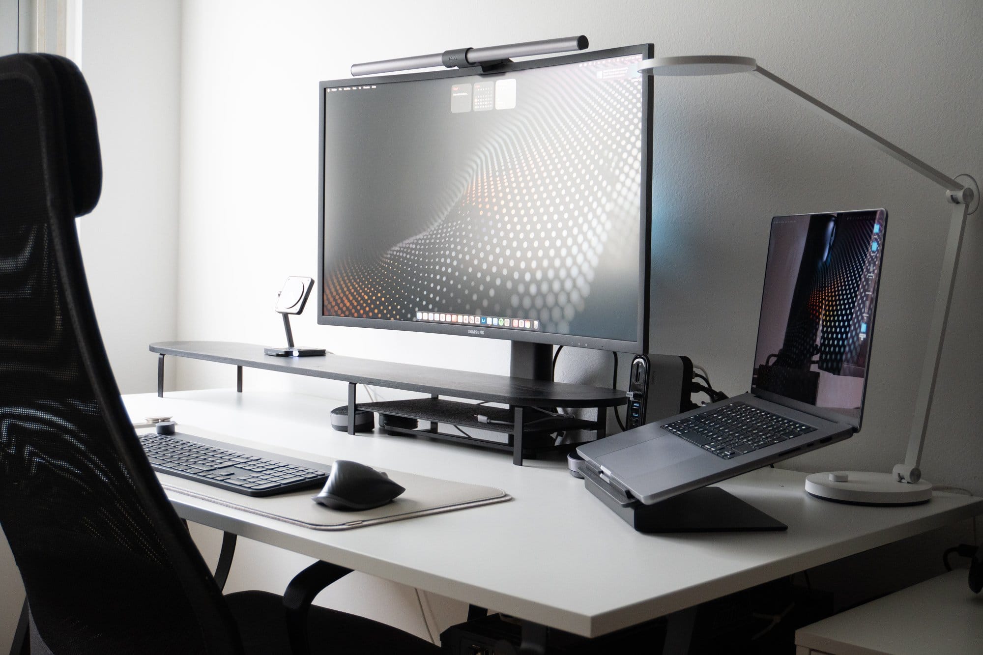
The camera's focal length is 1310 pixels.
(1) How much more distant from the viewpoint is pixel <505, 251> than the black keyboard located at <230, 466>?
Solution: 0.36 m
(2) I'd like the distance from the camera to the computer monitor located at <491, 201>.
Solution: 2.02 m
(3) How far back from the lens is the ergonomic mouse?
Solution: 1.48 m
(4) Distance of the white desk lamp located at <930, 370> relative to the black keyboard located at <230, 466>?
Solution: 0.89 m
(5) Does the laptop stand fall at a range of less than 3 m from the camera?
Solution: Yes
